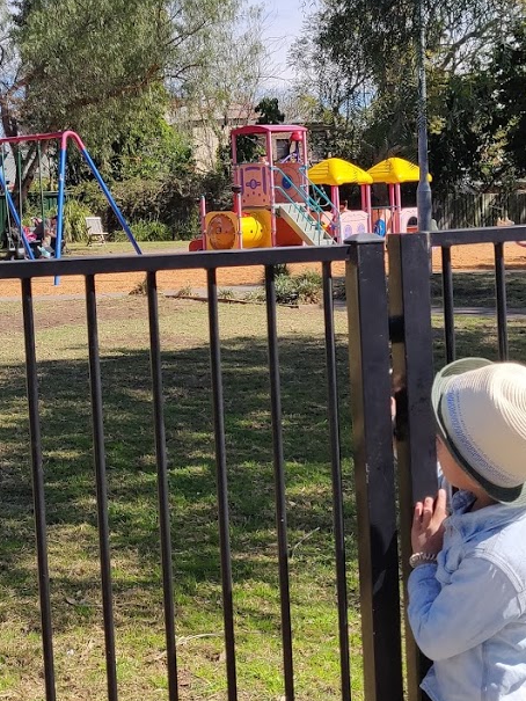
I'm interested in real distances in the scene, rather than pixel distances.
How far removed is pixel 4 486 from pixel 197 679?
2728mm

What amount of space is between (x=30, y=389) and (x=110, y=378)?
24.9 feet

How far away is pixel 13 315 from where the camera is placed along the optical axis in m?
15.1

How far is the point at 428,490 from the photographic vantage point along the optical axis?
2175 mm

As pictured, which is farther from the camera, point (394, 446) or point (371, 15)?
point (371, 15)

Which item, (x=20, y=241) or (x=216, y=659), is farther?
(x=20, y=241)

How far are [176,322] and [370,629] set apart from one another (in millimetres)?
11701

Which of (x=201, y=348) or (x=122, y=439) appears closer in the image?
(x=122, y=439)

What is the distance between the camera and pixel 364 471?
215 centimetres

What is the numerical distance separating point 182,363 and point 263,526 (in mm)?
5190

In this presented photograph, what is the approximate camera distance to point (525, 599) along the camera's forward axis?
1.94m

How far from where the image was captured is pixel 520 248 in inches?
1000

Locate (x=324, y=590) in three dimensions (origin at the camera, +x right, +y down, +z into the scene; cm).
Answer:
(25, 97, 472)

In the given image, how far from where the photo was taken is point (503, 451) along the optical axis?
74.9 inches

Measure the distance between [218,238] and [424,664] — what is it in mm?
16423

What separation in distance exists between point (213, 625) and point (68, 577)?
0.85 meters

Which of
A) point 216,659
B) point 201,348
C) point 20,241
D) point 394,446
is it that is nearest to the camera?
point 394,446

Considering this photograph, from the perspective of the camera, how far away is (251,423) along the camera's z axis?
7.56 meters

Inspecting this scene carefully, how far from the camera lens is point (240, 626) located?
4333 millimetres

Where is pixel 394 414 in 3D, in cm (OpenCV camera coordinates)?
(25, 12, 218)

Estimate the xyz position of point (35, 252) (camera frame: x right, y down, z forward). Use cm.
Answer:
(-447, -193, 2164)

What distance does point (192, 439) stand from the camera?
281 inches

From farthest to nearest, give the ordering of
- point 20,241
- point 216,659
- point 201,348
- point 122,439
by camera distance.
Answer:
1. point 20,241
2. point 201,348
3. point 122,439
4. point 216,659
